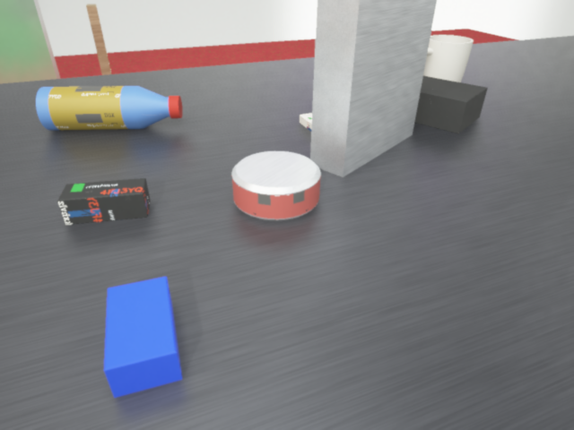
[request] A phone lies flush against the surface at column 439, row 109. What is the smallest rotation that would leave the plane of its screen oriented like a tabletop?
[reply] ~90°.
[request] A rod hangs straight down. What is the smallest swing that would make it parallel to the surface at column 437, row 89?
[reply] ~90°.
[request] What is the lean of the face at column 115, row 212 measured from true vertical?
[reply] ~0°.
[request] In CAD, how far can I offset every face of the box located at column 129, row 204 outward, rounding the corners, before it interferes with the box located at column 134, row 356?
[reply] ~11.8 cm.
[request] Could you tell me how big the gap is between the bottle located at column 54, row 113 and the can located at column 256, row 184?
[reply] ~18.1 cm.
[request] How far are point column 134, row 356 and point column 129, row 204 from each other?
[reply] ~18.1 cm.
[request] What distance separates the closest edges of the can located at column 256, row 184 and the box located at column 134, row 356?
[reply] ~11.7 cm.
